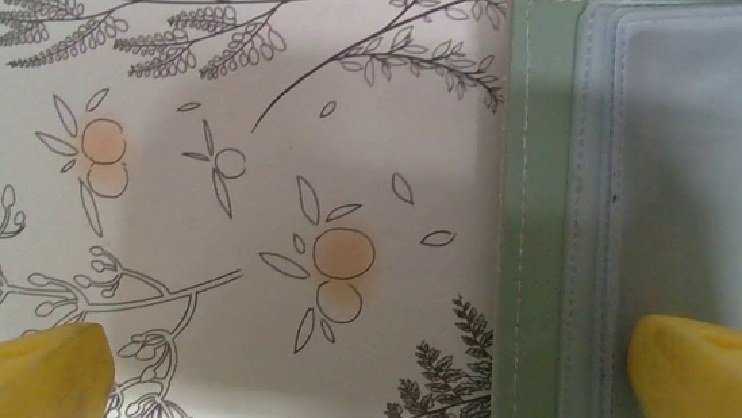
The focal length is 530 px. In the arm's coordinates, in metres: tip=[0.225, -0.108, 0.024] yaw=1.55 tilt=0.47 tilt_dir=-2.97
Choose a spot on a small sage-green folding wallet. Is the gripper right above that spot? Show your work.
Small sage-green folding wallet: at (645, 198)
Going straight down, the gripper lands at: (376, 319)
Offset right in the picture ~ 0.050 m
Offset up in the picture ~ 0.025 m
Picture right, in the arm's axes = (cos(yaw), sin(yaw)) = (cos(1.55), sin(1.55)) = (0.021, 1.000)
Picture up, in the arm's axes = (-sin(yaw), cos(yaw)) = (-1.000, 0.021)
Move = offset right * picture right + offset up * picture up = 0.050 * (0.021, 1.000) + 0.025 * (-1.000, 0.021) = (-0.024, 0.051) m
Target = tip + move = (0.225, -0.108) + (-0.024, 0.051) = (0.201, -0.057) m
Distance to move = sqrt((-0.024)**2 + 0.051**2) = 0.056 m
Lined up (within 0.02 m)? 0.056 >= 0.02, so no
